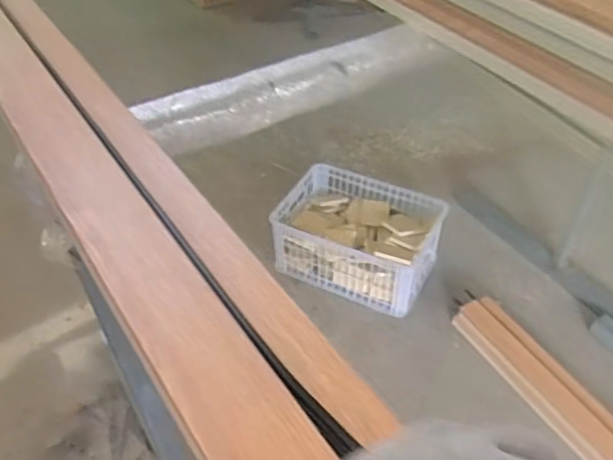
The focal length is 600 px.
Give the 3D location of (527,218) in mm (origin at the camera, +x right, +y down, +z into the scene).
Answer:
(699, -36, 1901)

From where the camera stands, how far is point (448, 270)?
1.791m

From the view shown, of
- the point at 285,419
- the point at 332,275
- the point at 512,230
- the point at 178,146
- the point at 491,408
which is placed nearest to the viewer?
the point at 285,419

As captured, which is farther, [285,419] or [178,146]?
[178,146]

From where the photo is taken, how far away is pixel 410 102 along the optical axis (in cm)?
241.6

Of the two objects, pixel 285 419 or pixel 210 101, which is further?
pixel 210 101

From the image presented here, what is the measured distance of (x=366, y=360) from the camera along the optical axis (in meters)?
1.554

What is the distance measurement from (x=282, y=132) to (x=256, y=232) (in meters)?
0.373

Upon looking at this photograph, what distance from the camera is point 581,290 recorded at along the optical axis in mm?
1705

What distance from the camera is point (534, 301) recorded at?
1.705 metres

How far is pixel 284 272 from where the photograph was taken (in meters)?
1.769

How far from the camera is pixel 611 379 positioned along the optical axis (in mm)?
1541

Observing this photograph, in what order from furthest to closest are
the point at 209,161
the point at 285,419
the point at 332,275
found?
1. the point at 209,161
2. the point at 332,275
3. the point at 285,419

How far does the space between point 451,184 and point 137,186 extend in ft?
5.717

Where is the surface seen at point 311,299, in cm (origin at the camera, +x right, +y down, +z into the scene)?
(1.4, 20.2, 174.4)

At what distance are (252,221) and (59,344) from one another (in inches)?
32.26

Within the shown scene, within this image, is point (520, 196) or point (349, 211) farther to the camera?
point (520, 196)

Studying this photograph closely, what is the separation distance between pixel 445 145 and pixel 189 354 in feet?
6.527

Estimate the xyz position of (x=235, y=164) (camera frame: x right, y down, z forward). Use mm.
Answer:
(-250, -231, 2121)

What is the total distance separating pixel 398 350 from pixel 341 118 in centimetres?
98.6

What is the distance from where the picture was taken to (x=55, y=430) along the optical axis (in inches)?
57.14

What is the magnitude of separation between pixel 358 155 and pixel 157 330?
190.5 centimetres

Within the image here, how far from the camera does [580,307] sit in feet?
5.466
